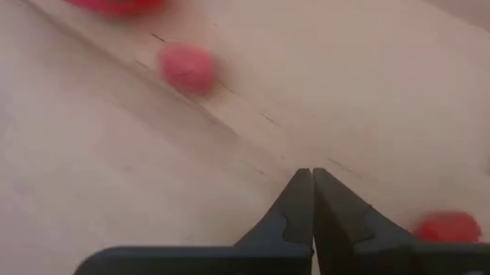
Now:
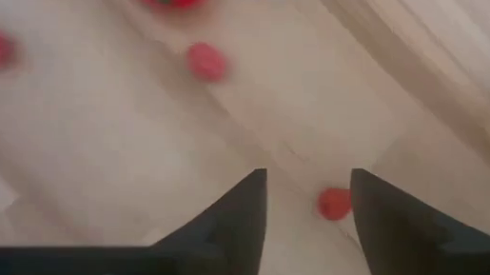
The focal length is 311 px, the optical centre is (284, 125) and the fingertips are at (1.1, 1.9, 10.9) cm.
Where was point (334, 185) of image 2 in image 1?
[437, 210]
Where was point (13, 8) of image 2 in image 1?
out of view
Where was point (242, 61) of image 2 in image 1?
[241, 57]
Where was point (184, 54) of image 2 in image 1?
[155, 64]
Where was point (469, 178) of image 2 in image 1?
out of view
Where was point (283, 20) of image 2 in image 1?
out of view
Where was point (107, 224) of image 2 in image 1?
out of view
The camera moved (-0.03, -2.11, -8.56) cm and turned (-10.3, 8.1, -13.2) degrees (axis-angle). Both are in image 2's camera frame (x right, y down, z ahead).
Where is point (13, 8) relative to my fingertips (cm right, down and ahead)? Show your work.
Same point in image 1: out of view, so can't triangulate
Depth ≈ 21.2 cm
Right of the camera ≈ -18.7 cm
Down from the camera ≈ -8.1 cm
From the fingertips = (right, down, depth) − fingertips = (-18.7, -8.1, 21.2) − (1.1, 1.9, 10.9) = (-19.8, -10.0, 10.3) cm
Between the fingers? no
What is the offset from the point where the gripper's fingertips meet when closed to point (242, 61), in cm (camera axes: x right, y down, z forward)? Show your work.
Same point in image 1: (241, 57)
Lens distortion: small
With the camera's turn undone = (241, 57) rotated by (10.3, -8.1, 13.2) degrees = (216, -21)
Shift in y = -21 − 61 = -82 px
Pixels from centre = -21 − 125 = -146 px
Depth = (focal length × move down − pixels from centre × move ahead) / shift = (311 × (-2.11) − (-146) × (-8.56)) / (-82) = (-656.21 − 1249.76) / (-82) = -1905.97 / (-82) = 23.2 cm
Right of the camera = (x − centre x) × depth / focal length = (242 − 284) × 23.2 / 311 = -3.1 cm
Down from the camera = (y − centre y) × depth / focal length = (61 − 125) × 23.2 / 311 = -4.8 cm
From the fingertips = (right, down, depth) − fingertips = (-3.1, -4.8, 23.2) − (1.1, 1.9, 10.9) = (-4.2, -6.7, 12.3) cm
Between the fingers? no
